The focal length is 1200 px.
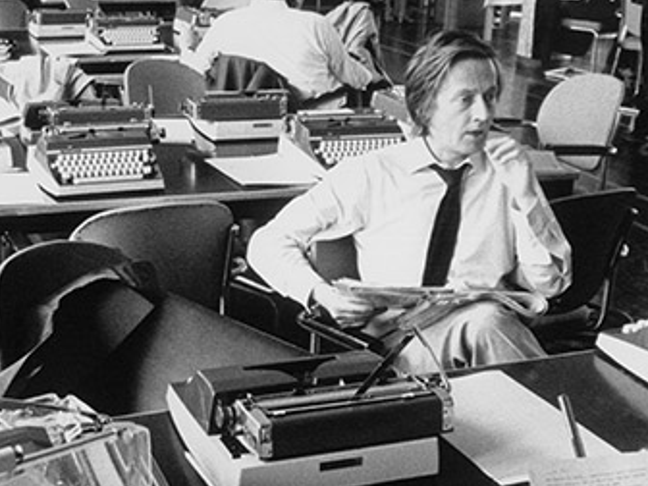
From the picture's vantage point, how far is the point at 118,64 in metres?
5.55

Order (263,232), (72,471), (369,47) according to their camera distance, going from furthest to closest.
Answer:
1. (369,47)
2. (263,232)
3. (72,471)

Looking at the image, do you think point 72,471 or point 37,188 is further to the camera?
point 37,188

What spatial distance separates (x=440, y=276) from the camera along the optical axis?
303 cm

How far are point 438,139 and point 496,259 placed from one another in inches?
13.4

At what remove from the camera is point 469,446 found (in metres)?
1.97

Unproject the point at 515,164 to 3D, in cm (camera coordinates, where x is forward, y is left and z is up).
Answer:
(300, -47, 19)

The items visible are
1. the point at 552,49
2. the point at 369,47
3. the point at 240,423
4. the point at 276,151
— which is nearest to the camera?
the point at 240,423

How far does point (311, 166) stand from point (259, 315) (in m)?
0.49

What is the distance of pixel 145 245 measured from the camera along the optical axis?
291 centimetres

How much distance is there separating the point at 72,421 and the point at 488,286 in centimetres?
158

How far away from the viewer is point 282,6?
5.27 meters

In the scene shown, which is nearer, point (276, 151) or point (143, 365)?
point (143, 365)

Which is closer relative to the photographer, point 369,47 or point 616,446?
point 616,446

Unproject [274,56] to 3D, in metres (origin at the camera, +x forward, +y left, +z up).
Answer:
(5.18, 0.21, 0.79)

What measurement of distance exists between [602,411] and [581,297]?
55.5 inches

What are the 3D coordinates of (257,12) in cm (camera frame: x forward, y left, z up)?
(526, 29, 100)

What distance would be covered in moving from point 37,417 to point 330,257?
4.76ft

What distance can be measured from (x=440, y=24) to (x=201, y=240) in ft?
32.3

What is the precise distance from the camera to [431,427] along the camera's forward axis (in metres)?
1.82

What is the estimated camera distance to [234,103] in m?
4.02

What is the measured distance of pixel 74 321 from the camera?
2.32 metres

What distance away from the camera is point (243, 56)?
5.19 m
